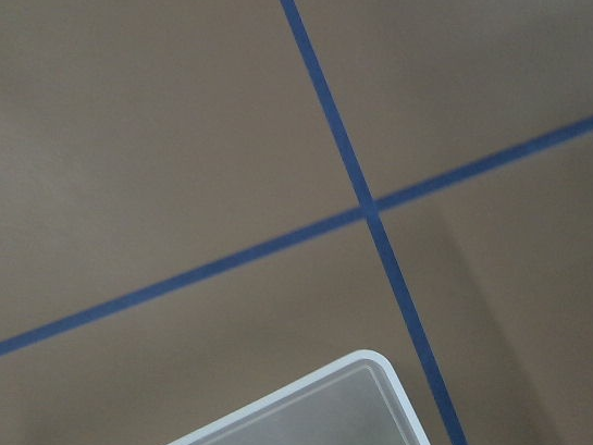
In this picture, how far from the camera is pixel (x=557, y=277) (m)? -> 0.332 m, roughly.
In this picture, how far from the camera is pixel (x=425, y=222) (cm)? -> 35.1 cm from the camera.
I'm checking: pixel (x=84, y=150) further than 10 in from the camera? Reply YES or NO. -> YES
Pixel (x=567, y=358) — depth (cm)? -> I'd estimate 32.4 cm.
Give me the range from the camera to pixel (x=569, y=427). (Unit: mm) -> 317 mm or so.
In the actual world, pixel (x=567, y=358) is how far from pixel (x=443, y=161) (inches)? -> Roughly 6.1 in.
